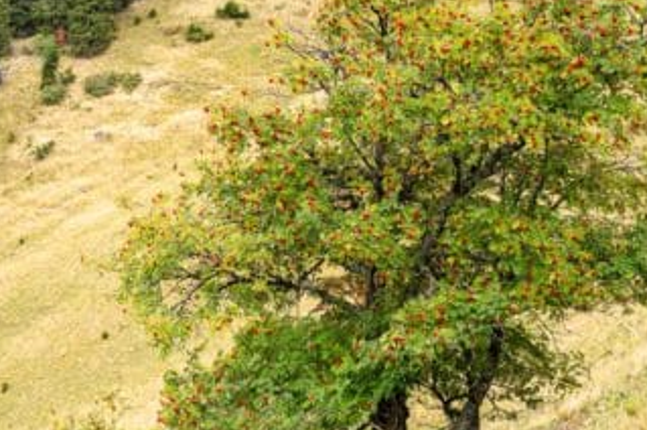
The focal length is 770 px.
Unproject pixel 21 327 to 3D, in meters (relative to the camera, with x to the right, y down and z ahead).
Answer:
(-15.04, 5.66, 40.40)

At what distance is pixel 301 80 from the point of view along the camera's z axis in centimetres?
1064

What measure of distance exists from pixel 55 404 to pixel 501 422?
22.0 metres

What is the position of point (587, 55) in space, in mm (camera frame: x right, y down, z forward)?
(3340, -2017, 9549)

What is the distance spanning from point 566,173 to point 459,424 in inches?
149

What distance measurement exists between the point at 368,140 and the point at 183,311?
3.62m

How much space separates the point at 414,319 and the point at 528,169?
2.99 meters

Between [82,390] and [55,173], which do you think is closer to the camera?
[82,390]

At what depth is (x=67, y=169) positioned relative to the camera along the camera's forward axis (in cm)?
5912

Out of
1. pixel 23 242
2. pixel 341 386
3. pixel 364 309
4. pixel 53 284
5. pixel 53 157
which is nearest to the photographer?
pixel 341 386

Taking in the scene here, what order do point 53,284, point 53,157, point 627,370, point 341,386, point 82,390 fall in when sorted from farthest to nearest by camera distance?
1. point 53,157
2. point 53,284
3. point 82,390
4. point 627,370
5. point 341,386

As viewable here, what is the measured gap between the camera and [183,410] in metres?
10.1

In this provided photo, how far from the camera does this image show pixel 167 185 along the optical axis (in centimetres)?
5014

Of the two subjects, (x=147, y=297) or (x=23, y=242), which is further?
(x=23, y=242)

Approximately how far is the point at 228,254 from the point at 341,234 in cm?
187

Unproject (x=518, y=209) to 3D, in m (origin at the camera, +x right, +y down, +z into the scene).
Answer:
(2.59, -0.07, 10.09)

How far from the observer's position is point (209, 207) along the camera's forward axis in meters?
12.2

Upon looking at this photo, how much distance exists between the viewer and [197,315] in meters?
11.1

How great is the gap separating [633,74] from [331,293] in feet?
17.8

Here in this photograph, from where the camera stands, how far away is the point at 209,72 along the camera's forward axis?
6807 centimetres

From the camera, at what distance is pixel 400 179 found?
10.5 m

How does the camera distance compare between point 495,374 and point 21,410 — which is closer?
point 495,374

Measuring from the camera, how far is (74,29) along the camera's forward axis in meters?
73.8
